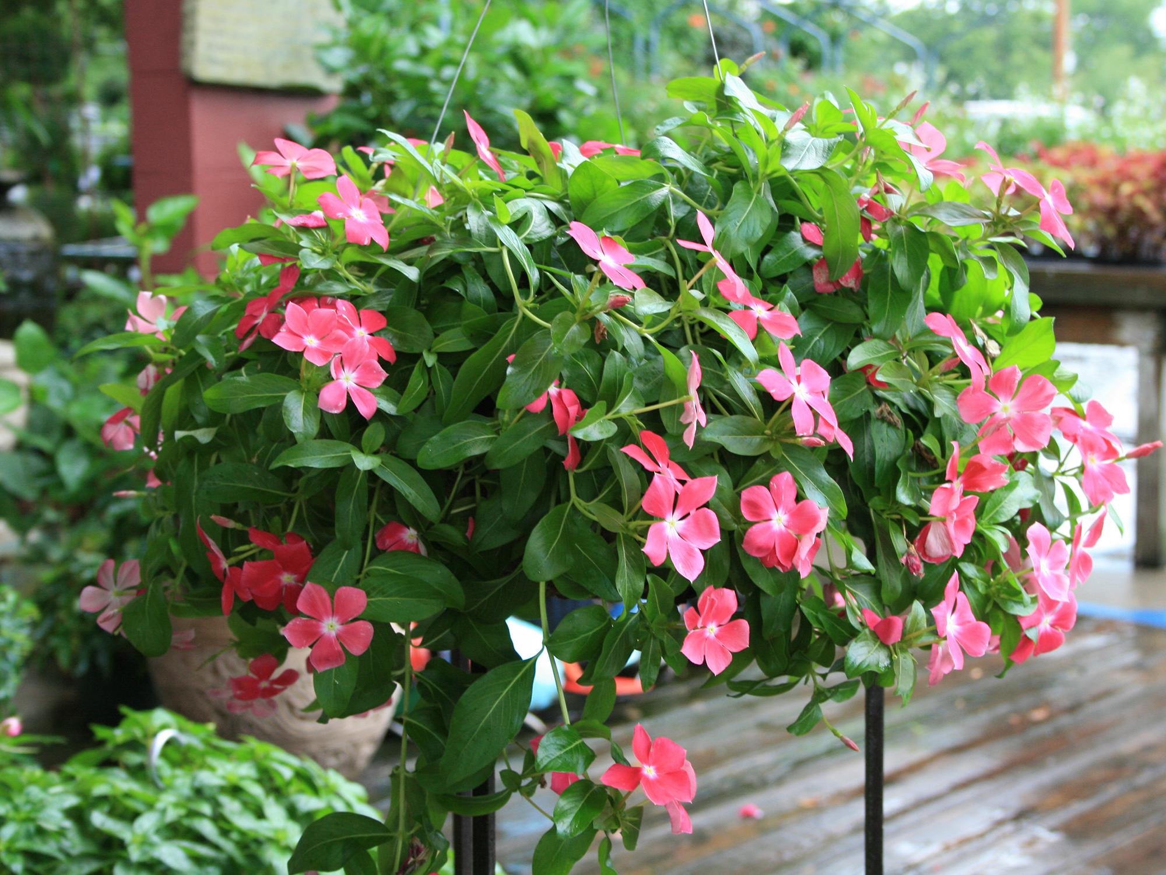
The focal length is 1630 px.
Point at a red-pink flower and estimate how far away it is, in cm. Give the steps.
Location: (681, 524)
Opposite edges: (681, 487), (682, 576)
Span in the image = sqrt((682 - 681)^2 + (576 - 487)^2) = 89 px
True span: about 4.3 cm
Distance from the camera = focal length * true span / span in the image = 1630 * 4.3 / 89 = 78.8 cm
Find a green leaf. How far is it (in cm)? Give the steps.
Location: (486, 718)
Opposite edges: (445, 781), (531, 658)
Span in the image = sqrt((531 - 445)^2 + (781 - 658)^2) = 150 px
True span: about 7.5 cm
Distance from the camera = focal length * true span / span in the image = 1630 * 7.5 / 150 = 81.5 cm
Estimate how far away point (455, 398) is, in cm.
84.7
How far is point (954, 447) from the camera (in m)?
0.895
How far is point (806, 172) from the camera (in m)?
0.895
